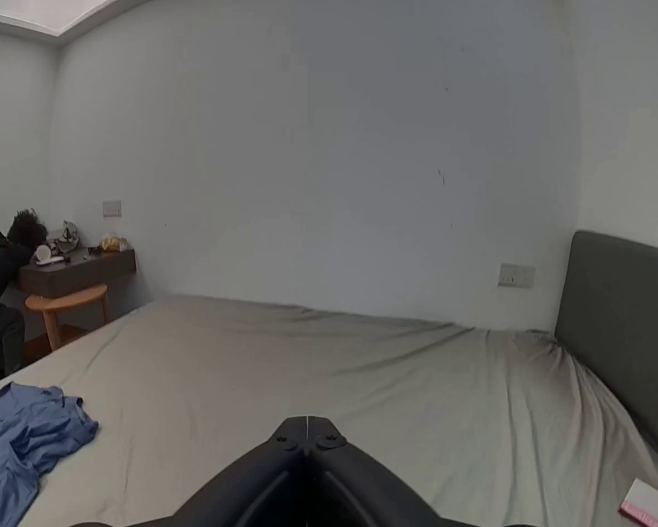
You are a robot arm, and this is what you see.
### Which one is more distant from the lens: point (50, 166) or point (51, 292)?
Point (50, 166).

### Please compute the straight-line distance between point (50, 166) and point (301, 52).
194.0 cm.

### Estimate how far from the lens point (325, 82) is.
127.2 cm.

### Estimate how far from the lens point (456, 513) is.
43.2 cm.

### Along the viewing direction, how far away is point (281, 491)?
6.9 cm.

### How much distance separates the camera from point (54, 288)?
108.1 cm.

